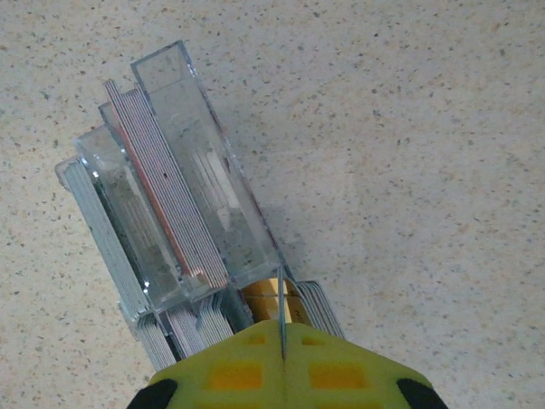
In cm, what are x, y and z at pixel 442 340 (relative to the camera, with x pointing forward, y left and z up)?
(24.0, -11.8, -9.4)

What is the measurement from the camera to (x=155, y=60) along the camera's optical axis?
14.1 centimetres

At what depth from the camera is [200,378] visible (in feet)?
0.211

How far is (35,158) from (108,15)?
0.350 ft

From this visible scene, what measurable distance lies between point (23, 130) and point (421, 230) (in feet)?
0.902

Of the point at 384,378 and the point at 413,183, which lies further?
the point at 413,183

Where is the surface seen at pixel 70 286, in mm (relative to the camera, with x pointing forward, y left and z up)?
(232, 132, -53)

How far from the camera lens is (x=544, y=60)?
9.89 inches

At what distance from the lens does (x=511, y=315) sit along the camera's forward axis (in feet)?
0.796

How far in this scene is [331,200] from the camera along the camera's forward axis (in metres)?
0.241

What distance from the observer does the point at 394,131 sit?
0.245 meters

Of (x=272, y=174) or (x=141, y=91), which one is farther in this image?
(x=272, y=174)

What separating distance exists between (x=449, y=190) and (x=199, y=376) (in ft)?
0.754

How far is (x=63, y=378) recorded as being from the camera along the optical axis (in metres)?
0.230

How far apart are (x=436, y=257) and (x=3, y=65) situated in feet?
1.044

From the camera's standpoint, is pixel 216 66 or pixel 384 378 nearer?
pixel 384 378

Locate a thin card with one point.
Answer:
[281, 300]

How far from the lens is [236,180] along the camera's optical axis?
142 millimetres
